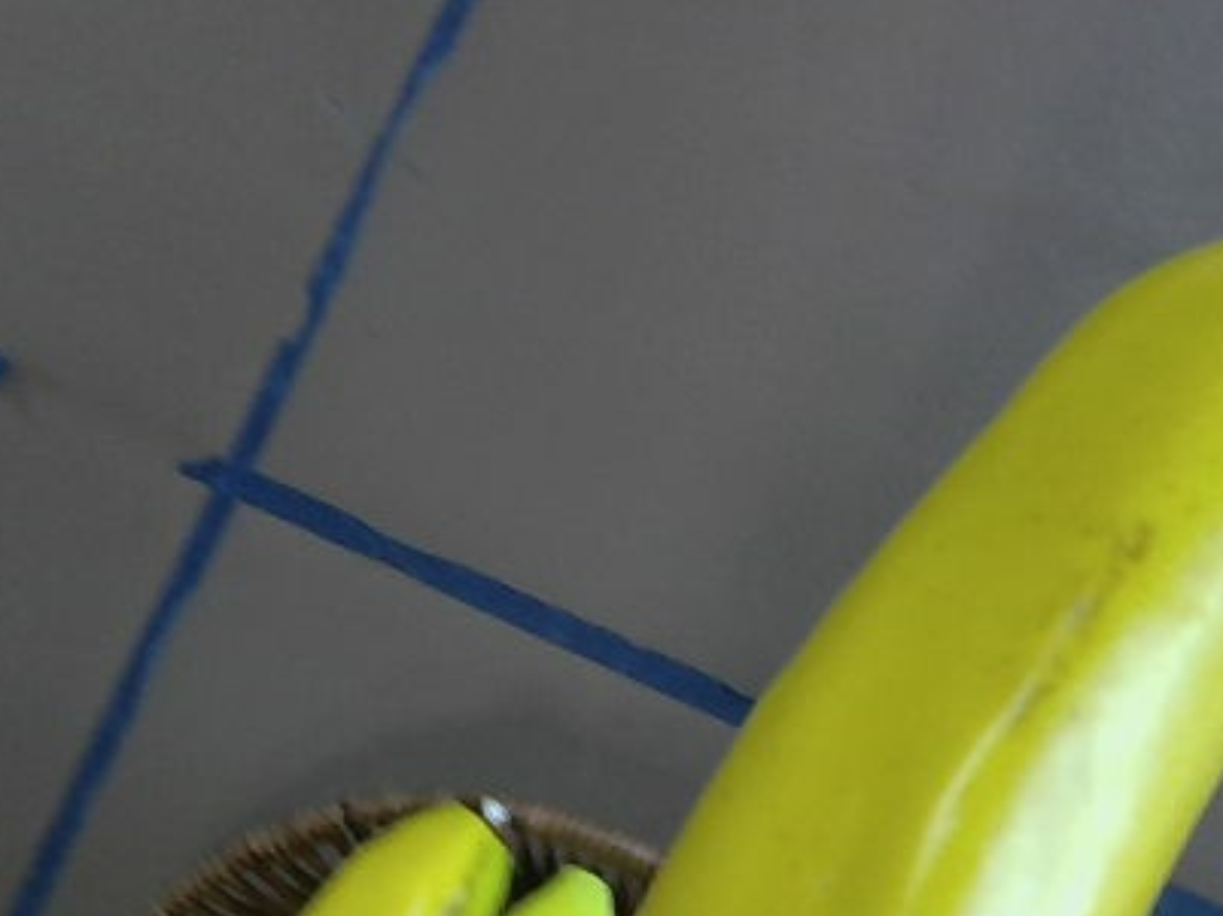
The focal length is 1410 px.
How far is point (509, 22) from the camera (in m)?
0.429
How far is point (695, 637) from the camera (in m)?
0.390
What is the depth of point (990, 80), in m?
0.396
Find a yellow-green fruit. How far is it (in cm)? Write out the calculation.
Location: (908, 884)
Edge pixels: (747, 722), (1147, 909)
Apparent size = √((1147 - 747)² + (909 - 722)²) = 442 px
Actual size ≈ 4.9 cm
Distance from the camera = focal length × actual size / apparent size = 1410 × 4.9 / 442 = 15.6 cm
